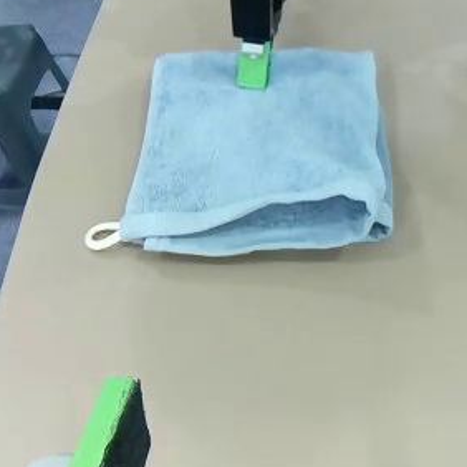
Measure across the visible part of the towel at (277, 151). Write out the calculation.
Physical span ≈ 18.3 cm
Edge pixels: (140, 157), (386, 147)
Span in pixels = sqrt((386 - 140)^2 + (157 - 147)^2) = 246 px
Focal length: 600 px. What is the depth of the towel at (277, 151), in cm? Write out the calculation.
Distance from the camera = focal length * physical span / span in pixels = 600 * 18.3 / 246 = 44.6 cm
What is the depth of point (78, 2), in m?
2.005
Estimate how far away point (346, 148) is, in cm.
43.1
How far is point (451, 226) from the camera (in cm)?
40.6
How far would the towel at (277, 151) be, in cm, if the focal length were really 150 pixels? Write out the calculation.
Distance from the camera = focal length * physical span / span in pixels = 150 * 18.3 / 246 = 11.2 cm
